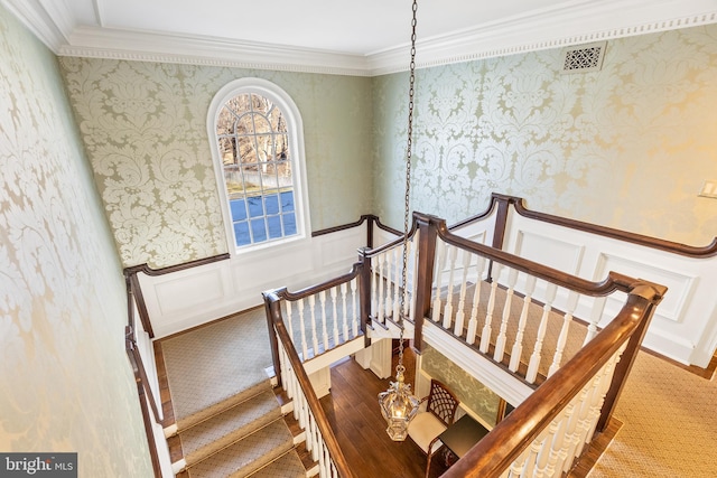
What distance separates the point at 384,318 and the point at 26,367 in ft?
8.58

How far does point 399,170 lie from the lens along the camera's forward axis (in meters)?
4.30

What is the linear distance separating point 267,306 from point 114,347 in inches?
45.6

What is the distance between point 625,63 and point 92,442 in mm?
3435

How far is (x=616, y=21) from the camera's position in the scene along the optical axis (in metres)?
2.23

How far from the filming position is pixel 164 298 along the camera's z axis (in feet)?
11.8

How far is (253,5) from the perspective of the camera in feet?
7.25

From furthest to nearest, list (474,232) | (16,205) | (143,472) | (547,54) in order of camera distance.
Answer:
(474,232)
(547,54)
(143,472)
(16,205)

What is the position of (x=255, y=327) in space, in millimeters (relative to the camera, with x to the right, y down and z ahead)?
(-1201, 1037, 3895)

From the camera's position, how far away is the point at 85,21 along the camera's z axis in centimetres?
246

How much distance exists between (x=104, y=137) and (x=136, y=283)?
141 centimetres

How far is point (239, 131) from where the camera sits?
12.7ft

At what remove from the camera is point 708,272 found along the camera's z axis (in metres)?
2.13

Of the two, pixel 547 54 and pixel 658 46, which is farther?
pixel 547 54

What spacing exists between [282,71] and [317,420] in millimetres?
3458

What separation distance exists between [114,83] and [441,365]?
4884 millimetres

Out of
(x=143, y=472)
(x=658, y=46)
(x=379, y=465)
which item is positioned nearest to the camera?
(x=143, y=472)

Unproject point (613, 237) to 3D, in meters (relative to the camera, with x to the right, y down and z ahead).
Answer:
(1.94, -0.01, 2.53)

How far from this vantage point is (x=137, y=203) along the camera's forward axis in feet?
10.6

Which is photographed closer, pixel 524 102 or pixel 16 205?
pixel 16 205

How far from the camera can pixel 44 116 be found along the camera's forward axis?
1.66m

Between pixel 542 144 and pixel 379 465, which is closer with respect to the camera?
pixel 542 144

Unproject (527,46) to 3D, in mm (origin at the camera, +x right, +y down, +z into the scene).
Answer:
(1383, -1580, 2727)
